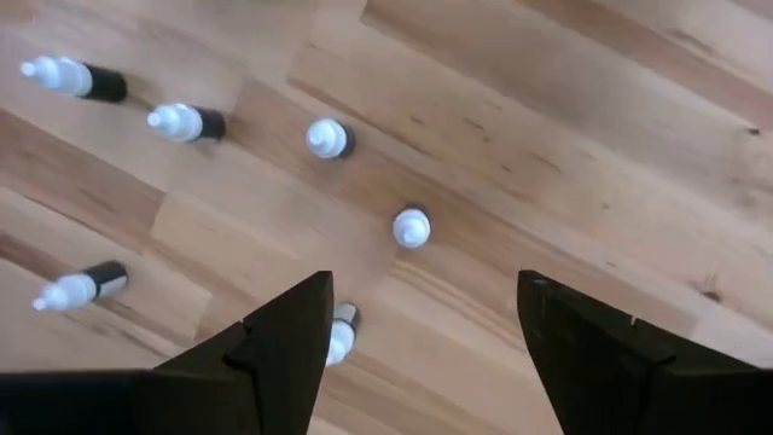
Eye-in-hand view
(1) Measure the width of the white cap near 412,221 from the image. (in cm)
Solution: 1.8 centimeters
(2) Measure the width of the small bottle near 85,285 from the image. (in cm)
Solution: 1.8 centimeters
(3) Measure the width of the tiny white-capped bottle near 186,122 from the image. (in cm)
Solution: 1.8 centimeters
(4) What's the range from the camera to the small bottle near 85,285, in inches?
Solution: 8.3 inches
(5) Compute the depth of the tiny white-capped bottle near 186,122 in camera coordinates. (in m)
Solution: 0.186 meters
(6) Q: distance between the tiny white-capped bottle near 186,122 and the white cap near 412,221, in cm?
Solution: 11.8 centimeters
